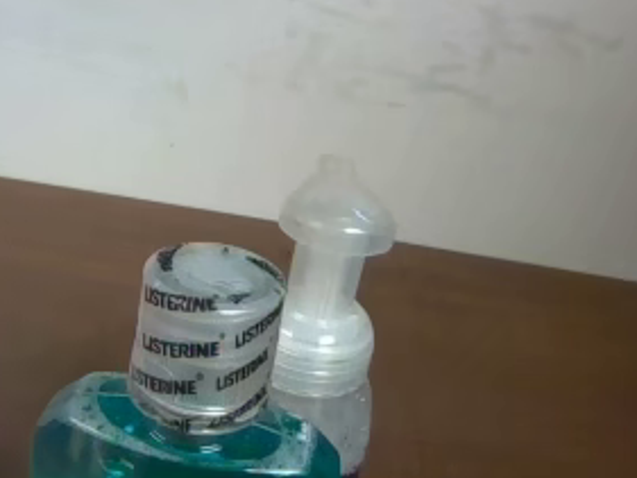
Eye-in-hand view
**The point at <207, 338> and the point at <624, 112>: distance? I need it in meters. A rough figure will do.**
It comes to 0.53 m.

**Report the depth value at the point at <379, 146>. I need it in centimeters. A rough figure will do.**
Roughly 61 cm.

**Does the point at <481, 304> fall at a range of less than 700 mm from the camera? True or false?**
true

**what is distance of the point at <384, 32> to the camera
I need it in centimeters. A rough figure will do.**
I'd estimate 57 cm.

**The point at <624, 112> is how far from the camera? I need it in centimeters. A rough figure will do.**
Depth: 60 cm.

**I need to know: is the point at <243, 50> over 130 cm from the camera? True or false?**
false

